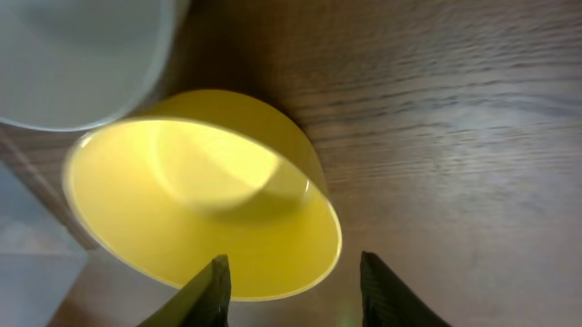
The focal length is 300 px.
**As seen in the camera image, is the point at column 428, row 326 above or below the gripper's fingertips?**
In the camera image, the point at column 428, row 326 is below the gripper's fingertips.

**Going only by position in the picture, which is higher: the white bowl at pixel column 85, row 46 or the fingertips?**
The white bowl at pixel column 85, row 46 is higher in the picture.

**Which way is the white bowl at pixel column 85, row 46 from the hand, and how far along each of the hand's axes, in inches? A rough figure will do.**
Move 4 in left, 3 in up and 3 in forward.

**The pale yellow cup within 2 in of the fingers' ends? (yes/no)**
No.

